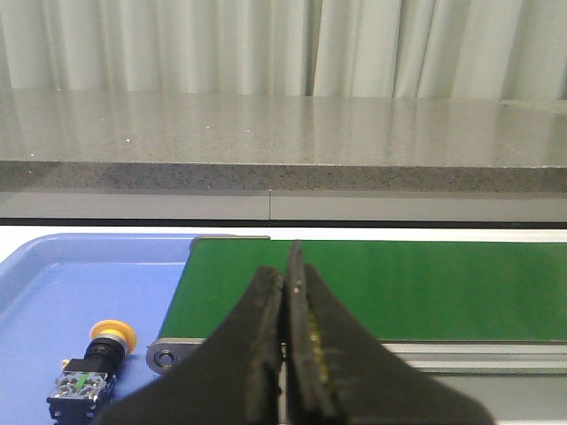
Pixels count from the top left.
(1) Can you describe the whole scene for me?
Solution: A flat green surface with metal edging, which looks like a conveyor belt, runs off to the right, beside a pale blue area on the left. A small dark object with a rounded yellow-orange end lies on the blue area, and a dark, blurry gripper reaches in from the bottom. Behind them are a pale strip, a speckled grey-brown surface and a light curtain-like backdrop.
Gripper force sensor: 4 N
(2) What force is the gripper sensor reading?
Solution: The gripper force sensor reads 4 N.
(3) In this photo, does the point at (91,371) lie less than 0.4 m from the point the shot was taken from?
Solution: yes
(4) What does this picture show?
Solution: It shows a dark gripper in front of a green conveyor-like surface, with a small black and yellow-orange object on a pale blue area to the left.
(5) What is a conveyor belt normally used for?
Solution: Moving items along
